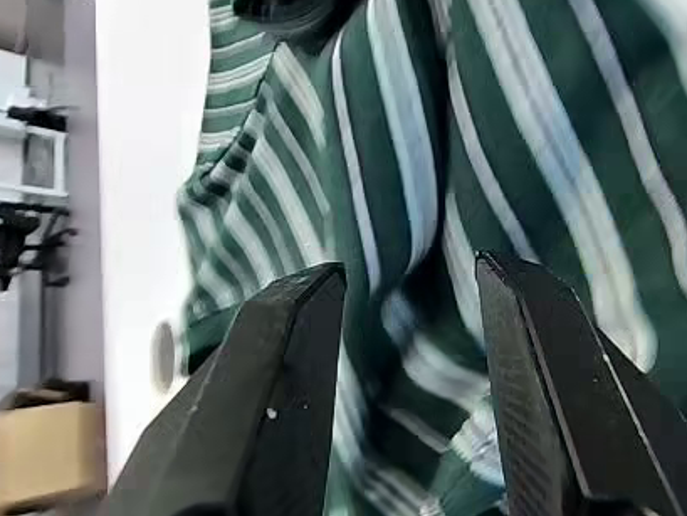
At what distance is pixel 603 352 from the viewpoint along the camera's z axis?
6.3 cm

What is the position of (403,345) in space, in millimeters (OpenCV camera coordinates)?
(19, 27, 158)

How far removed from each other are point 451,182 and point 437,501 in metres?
0.09

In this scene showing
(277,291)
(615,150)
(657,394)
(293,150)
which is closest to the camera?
(657,394)

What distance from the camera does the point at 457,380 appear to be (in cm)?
14.8

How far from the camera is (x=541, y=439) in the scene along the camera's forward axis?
0.06 m

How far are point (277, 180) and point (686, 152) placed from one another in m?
0.17

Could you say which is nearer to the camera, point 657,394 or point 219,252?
point 657,394

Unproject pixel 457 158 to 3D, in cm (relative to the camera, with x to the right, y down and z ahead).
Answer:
(3.5, -3.1, 15.3)

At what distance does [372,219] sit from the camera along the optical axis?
158 millimetres

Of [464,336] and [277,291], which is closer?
[277,291]

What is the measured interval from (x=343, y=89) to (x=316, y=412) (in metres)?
0.12

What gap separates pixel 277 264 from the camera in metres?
0.24

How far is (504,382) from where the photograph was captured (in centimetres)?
7.7

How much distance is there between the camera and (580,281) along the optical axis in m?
0.13

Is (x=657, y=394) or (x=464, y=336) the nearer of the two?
(x=657, y=394)

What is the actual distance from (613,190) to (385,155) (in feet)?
0.22

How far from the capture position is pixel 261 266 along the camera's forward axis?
0.26 m

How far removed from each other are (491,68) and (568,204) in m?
0.05

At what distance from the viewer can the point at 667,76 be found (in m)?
0.12

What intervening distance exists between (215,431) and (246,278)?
0.704ft

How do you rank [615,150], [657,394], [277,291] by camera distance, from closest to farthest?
1. [657,394]
2. [277,291]
3. [615,150]

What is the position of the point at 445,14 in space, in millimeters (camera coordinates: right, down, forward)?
(33, -79, 161)
